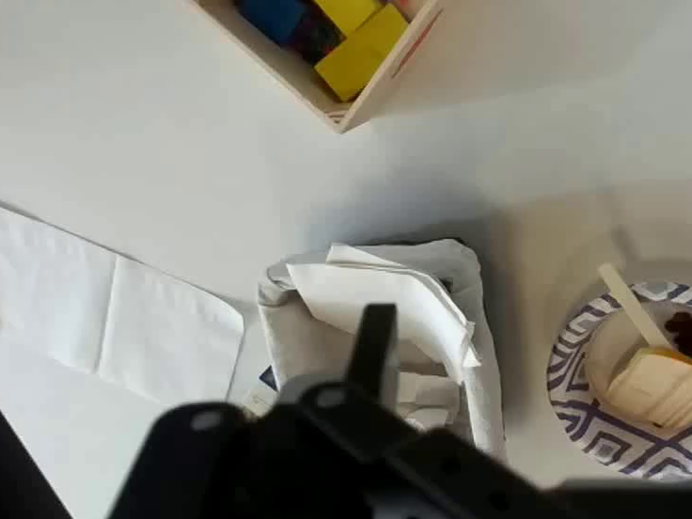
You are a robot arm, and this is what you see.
**Question:** If I'm looking through this camera, how far away is the spot at (180, 241)? A rough figure will do.
**Answer:** In camera coordinates, the spot at (180, 241) has a depth of 23 inches.

**Question:** Measure how far the spot at (495, 110) and the spot at (604, 379) are from each other. A rough figure will do.
**Answer:** The Euclidean distance from the spot at (495, 110) to the spot at (604, 379) measures 8 inches.

**Question:** Find the distance between the spot at (332, 217) and the spot at (212, 432). A rough figure will do.
**Answer:** As the crow flies, the spot at (332, 217) to the spot at (212, 432) is 16 inches.

**Question:** how far is it the spot at (94, 460) to the spot at (180, 241)
A rough figure will do.
**Answer:** The spot at (94, 460) and the spot at (180, 241) are 10 inches apart.

**Question:** What's the camera's distance to the spot at (604, 379)? A rough figure will do.
**Answer:** The range from the camera to the spot at (604, 379) is 19 inches.

**Question:** How much extra depth does the spot at (332, 217) have over the spot at (495, 110)? A rough figure will do.
**Answer:** The additional distance from the camera to the spot at (332, 217), beyond the spot at (495, 110), is 3 inches.

**Question:** The spot at (212, 432) or the spot at (329, 327): which one is farther away from the camera?
**Answer:** Of the spot at (212, 432) and the spot at (329, 327), the one with the larger depth is the spot at (329, 327).

**Question:** In this picture, how far from the camera is the spot at (94, 460)? A rough figure will do.
**Answer:** In this image, the depth of the spot at (94, 460) is roughly 27 inches.

